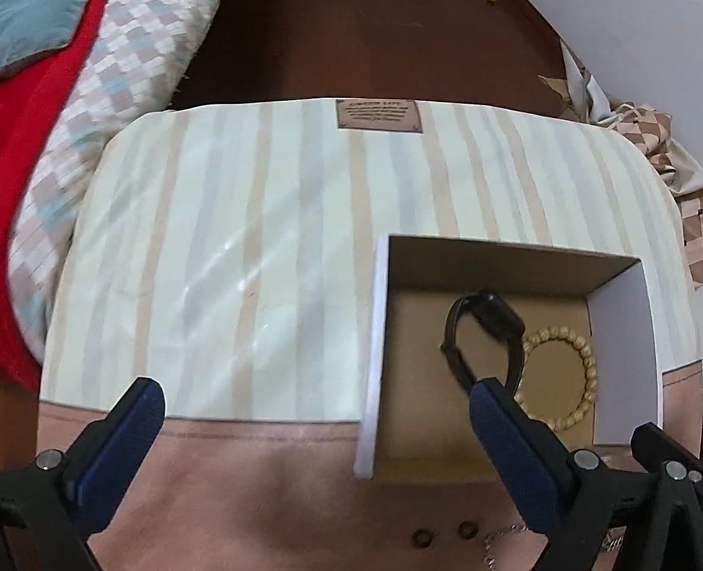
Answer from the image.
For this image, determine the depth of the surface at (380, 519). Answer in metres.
0.203 m

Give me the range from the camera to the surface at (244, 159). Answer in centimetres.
29.0 cm

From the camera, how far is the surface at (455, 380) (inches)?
9.2 in

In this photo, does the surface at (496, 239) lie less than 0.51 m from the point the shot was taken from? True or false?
True

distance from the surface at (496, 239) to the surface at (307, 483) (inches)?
8.6 in

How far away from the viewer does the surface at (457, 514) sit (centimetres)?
20.4 cm

